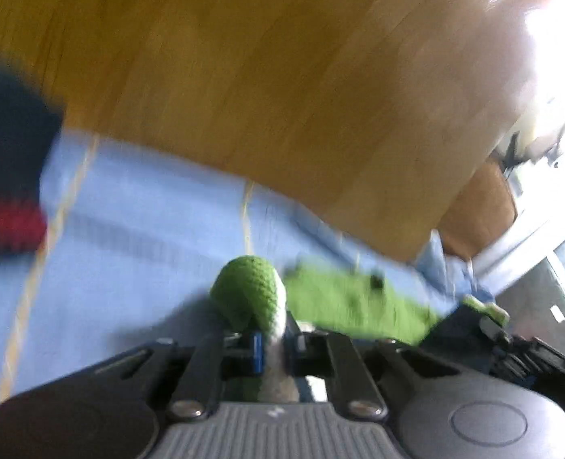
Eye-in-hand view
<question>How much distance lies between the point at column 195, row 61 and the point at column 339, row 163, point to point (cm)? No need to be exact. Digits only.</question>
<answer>18</answer>
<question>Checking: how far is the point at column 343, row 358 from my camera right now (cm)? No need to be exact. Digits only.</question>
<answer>8</answer>
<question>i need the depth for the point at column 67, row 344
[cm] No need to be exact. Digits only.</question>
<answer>11</answer>
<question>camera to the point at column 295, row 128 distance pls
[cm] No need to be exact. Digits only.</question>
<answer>27</answer>
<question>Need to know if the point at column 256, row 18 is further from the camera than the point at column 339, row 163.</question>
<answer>No.</answer>
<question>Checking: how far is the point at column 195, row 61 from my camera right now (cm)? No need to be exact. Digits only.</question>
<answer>20</answer>
